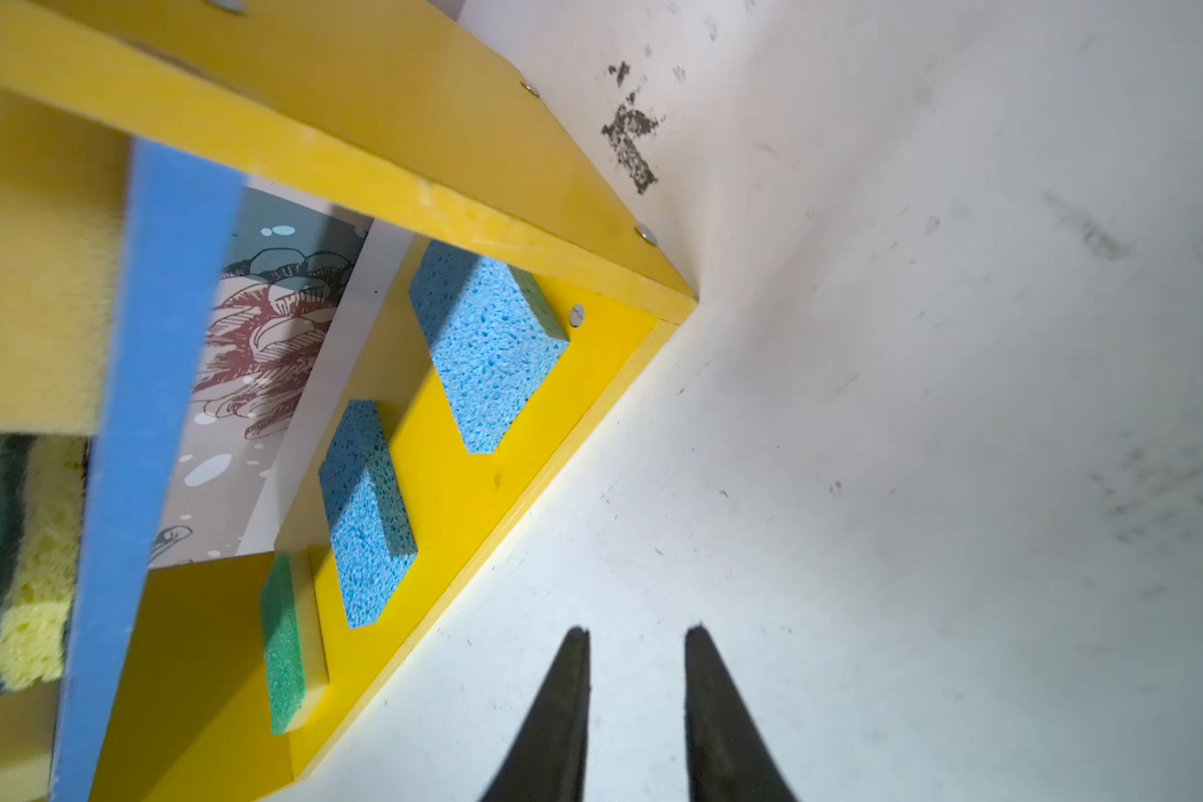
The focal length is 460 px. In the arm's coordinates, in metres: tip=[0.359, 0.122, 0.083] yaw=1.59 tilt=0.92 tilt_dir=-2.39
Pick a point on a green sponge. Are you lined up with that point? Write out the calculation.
Green sponge: pixel (287, 603)
Spot straight below the gripper: (776, 584)
Gap right in the image ≈ -0.398 m
Gap up in the image ≈ -0.061 m
Image right, in the arm's axes = (cos(yaw), sin(yaw)) = (cos(1.59), sin(1.59)) = (-0.019, 1.000)
Image up, in the arm's axes = (-sin(yaw), cos(yaw)) = (-1.000, -0.019)
Move = gap right × image right + gap up × image up = -0.398 × (-0.019, 1.000) + (-0.061) × (-1.000, -0.019) = (0.069, -0.397) m
Goal = tip + move = (0.359, 0.122) + (0.069, -0.397) = (0.428, -0.275) m
Length of the move = √(0.069² + (-0.397)²) = 0.403 m
Lined up (within 0.02 m)? 0.403 ≥ 0.02, so no
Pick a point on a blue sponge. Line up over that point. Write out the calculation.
Blue sponge: pixel (496, 337)
Spot straight below the gripper: (776, 584)
Gap right in the image ≈ -0.117 m
Gap up in the image ≈ 0.092 m
Image right, in the arm's axes = (cos(yaw), sin(yaw)) = (cos(1.59), sin(1.59)) = (-0.019, 1.000)
Image up, in the arm's axes = (-sin(yaw), cos(yaw)) = (-1.000, -0.019)
Move = gap right × image right + gap up × image up = -0.117 × (-0.019, 1.000) + 0.092 × (-1.000, -0.019) = (-0.090, -0.119) m
Goal = tip + move = (0.359, 0.122) + (-0.090, -0.119) = (0.269, 0.003) m
Length of the move = √((-0.090)² + (-0.119)²) = 0.149 m
Lined up already (within 0.02 m)? 0.149 ≥ 0.02, so no
